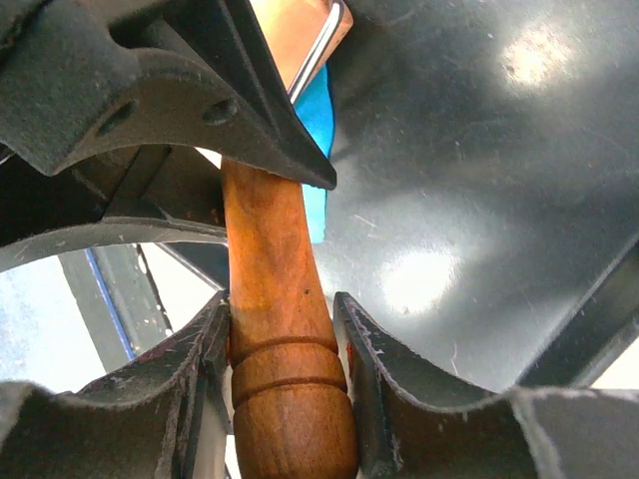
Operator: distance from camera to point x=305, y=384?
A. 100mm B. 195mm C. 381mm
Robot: A
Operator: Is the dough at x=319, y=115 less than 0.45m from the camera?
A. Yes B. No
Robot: A
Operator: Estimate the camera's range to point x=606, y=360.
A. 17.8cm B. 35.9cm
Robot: A
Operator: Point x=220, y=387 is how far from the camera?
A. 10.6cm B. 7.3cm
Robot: A
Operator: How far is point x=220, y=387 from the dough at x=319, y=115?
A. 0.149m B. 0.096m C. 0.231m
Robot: A
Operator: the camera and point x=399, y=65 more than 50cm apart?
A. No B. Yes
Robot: A
